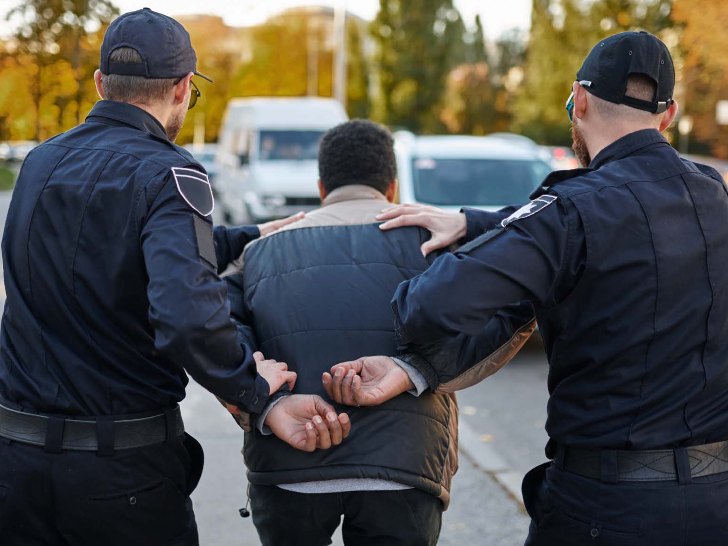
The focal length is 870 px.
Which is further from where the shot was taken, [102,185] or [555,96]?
[555,96]

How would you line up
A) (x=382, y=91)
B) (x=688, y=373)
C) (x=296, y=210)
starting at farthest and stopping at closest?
(x=382, y=91), (x=296, y=210), (x=688, y=373)

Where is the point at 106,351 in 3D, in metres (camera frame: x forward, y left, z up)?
(2.31, 0.69, -0.21)

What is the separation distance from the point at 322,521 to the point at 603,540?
803 millimetres

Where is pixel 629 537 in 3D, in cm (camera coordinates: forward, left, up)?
(211, -64, -64)

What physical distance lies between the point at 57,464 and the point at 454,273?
3.80 feet

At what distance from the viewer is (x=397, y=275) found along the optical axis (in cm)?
260

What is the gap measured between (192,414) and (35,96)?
41663mm

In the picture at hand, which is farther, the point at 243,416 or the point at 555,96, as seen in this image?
the point at 555,96

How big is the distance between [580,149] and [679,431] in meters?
0.80

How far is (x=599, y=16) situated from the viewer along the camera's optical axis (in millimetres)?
58782

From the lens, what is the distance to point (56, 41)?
4103 centimetres

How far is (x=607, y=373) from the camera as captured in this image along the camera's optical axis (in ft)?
7.12

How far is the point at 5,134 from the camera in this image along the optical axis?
2028 inches

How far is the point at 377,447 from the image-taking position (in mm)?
2468

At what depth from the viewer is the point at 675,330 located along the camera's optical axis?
2.13 m

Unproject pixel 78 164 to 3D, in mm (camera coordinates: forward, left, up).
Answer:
(2299, 757, 287)

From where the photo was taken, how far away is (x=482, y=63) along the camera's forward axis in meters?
68.9

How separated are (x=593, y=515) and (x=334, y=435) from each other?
719 millimetres

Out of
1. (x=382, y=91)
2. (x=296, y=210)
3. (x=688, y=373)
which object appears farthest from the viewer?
(x=382, y=91)

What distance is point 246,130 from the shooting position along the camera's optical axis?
705 inches

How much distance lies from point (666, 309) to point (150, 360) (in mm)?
1350

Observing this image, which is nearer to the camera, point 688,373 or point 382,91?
point 688,373
